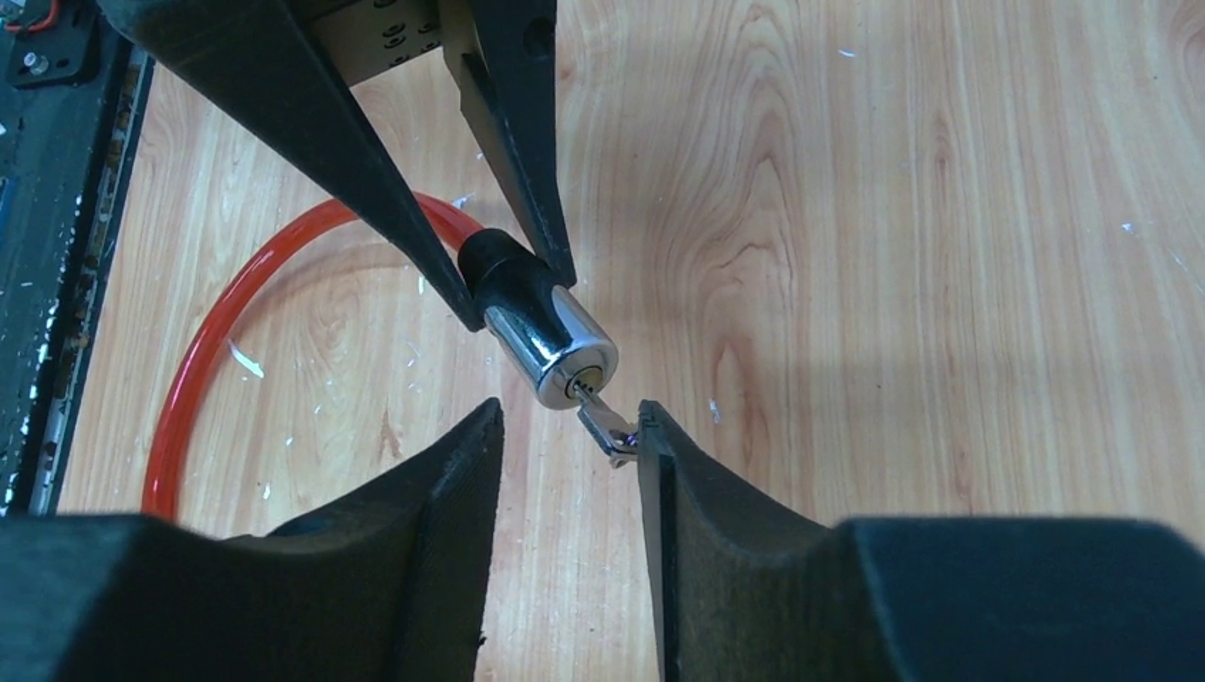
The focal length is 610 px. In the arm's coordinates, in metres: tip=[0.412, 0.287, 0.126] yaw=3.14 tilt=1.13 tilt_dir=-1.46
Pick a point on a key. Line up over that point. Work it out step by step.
Key: pixel (606, 424)
Where the gripper would land: (579, 420)
Error right in the image ≈ 0.007 m
Error up in the image ≈ -0.001 m
Image right, in the arm's axes = (cos(yaw), sin(yaw)) = (cos(3.14), sin(3.14)) = (-1.000, 0.002)
Image up, in the arm's axes = (-sin(yaw), cos(yaw)) = (-0.002, -1.000)
Move = error right · image right + error up · image up = 0.007 · (-1.000, 0.002) + (-0.001) · (-0.002, -1.000) = (-0.007, 0.001) m
Goal = tip + move = (0.412, 0.287) + (-0.007, 0.001) = (0.405, 0.288) m
Distance to move = √((-0.007)² + 0.001²) = 0.007 m
Already lined up (within 0.02 m)? 0.007 < 0.02, so yes
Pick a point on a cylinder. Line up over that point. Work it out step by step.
Cylinder: pixel (552, 340)
Where the gripper would land: (579, 420)
Error right in the image ≈ -0.005 m
Error up in the image ≈ 0.020 m
Image right, in the arm's axes = (cos(yaw), sin(yaw)) = (cos(3.14), sin(3.14)) = (-1.000, 0.002)
Image up, in the arm's axes = (-sin(yaw), cos(yaw)) = (-0.002, -1.000)
Move = error right · image right + error up · image up = -0.005 · (-1.000, 0.002) + 0.020 · (-0.002, -1.000) = (0.005, -0.020) m
Goal = tip + move = (0.412, 0.287) + (0.005, -0.020) = (0.417, 0.267) m
Distance to move = √(0.005² + (-0.020)²) = 0.021 m
Already lined up (within 0.02 m)? 0.021 ≥ 0.02, so no
